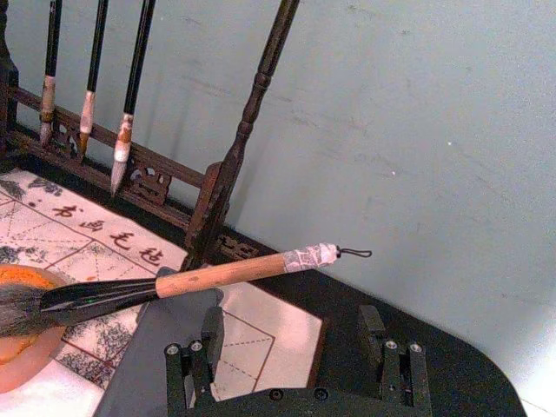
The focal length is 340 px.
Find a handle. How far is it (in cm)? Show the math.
Pixel: (321, 255)
Endpoints: (157, 289), (337, 251)
Size in the image = sqrt((337 - 157)**2 + (289 - 251)**2) = 184 px
Physical size ~ 11.4 cm
Depth = focal length * physical size / size in the image = 340 * 11.4 / 184 = 21.1 cm
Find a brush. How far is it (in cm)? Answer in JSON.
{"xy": [122, 148], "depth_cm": 30.5}
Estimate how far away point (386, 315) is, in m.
0.42
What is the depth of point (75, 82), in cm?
45.8
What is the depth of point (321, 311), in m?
0.38
